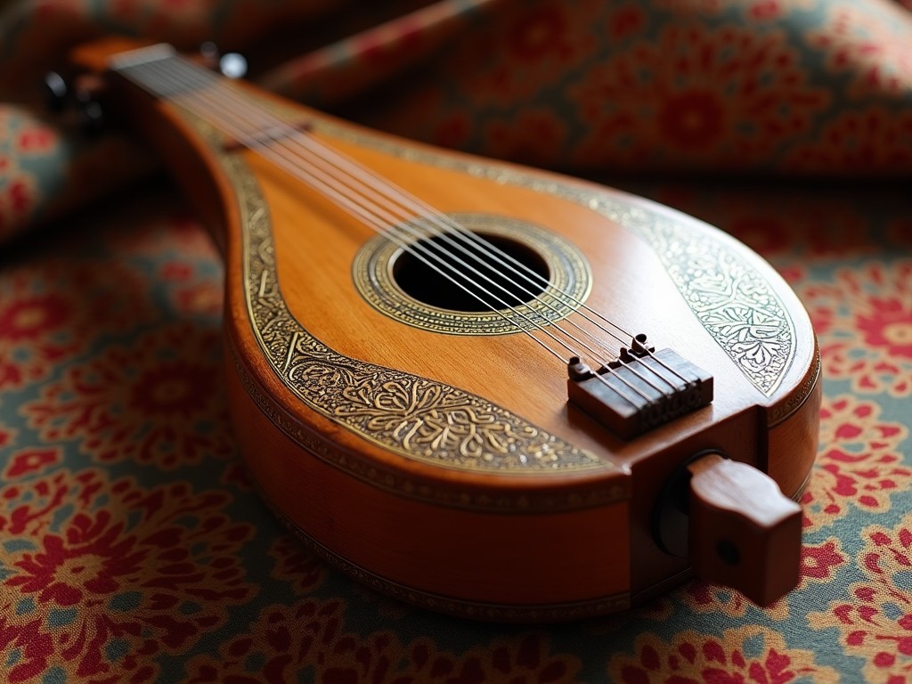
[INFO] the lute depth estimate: 60.7 centimeters
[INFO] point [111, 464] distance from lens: 72.4 centimeters
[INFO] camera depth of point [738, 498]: 53.4 centimeters
